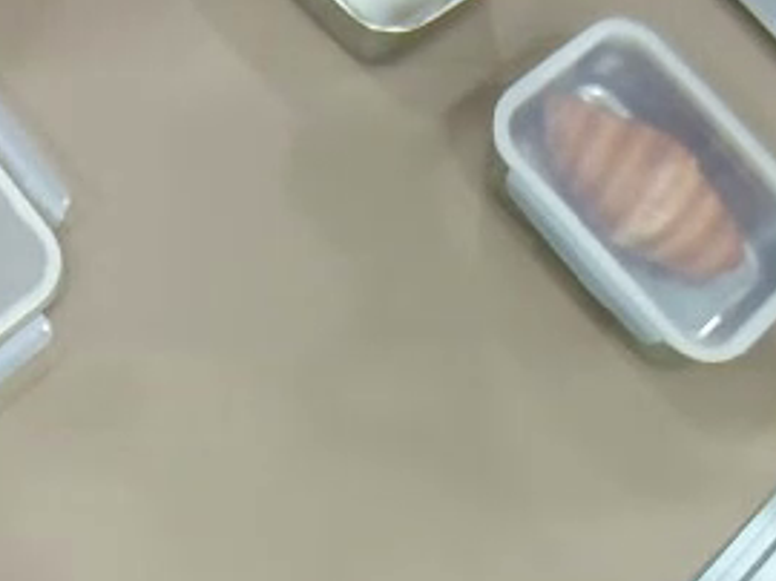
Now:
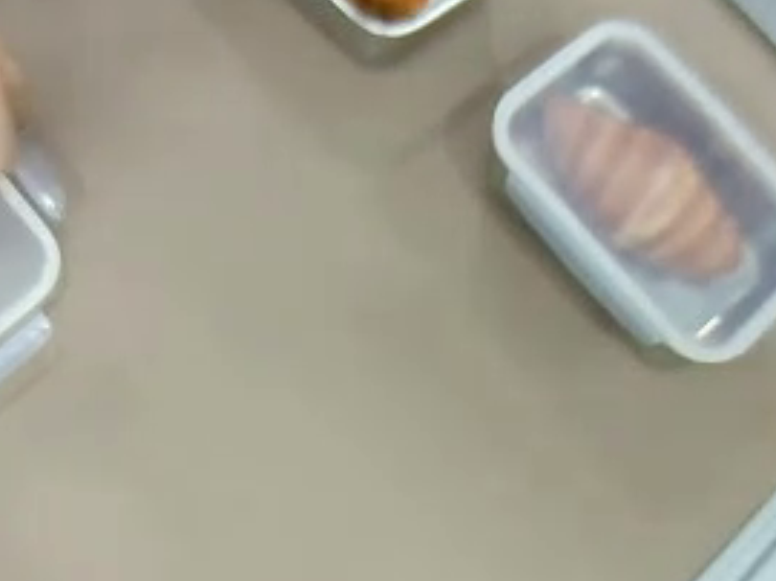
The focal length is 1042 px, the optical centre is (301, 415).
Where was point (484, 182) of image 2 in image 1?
[484, 180]
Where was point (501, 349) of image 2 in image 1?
[502, 348]
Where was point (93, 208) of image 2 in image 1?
[95, 208]
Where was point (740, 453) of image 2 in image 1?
[741, 452]
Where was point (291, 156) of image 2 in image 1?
[292, 154]
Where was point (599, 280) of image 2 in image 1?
[600, 278]
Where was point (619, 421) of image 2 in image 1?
[620, 420]
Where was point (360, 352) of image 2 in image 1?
[361, 350]
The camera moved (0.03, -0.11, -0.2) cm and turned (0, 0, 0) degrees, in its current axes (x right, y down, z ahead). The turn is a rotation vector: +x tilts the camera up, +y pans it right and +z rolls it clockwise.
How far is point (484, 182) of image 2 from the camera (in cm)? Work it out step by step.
Match in image 1: (484, 180)
Lens distortion: small
Without the rotation = (484, 180) rotated by (0, 0, 0) degrees = (484, 180)
Shift in y = 180 − 182 = -2 px, too small to triangulate
Depth by eye ≈ 60.2 cm
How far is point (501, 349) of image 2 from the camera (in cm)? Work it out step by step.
Match in image 1: (502, 348)
Lens distortion: small
Without the rotation = (502, 348) rotated by (0, 0, 0) degrees = (502, 348)
Shift in x = 502 − 501 = 1 px, too small to triangulate
Depth by eye ≈ 58.4 cm
